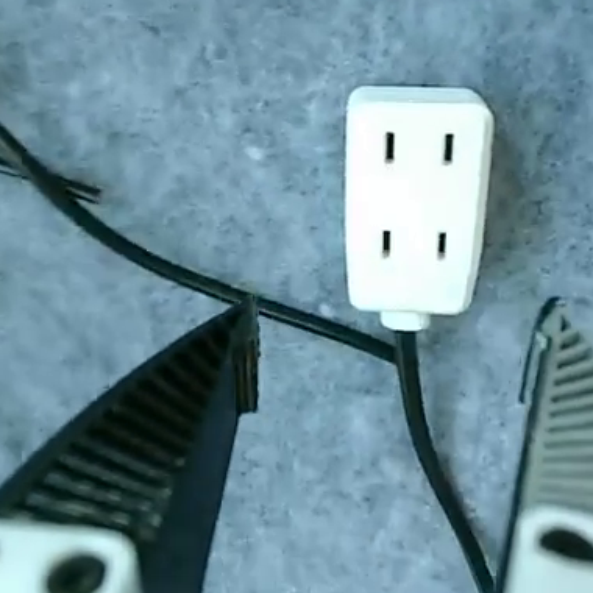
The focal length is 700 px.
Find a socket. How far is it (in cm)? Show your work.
Location: (420, 203)
Endpoints: (345, 207), (486, 207)
Size in pixels = 486 - 345 = 141 px
Actual size ≈ 3.0 cm
Distance from the camera = focal length · actual size / size in pixels = 700 · 3.0 / 141 = 14.9 cm
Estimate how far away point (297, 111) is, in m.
0.16
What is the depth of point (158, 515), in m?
0.08
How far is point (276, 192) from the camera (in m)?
0.17
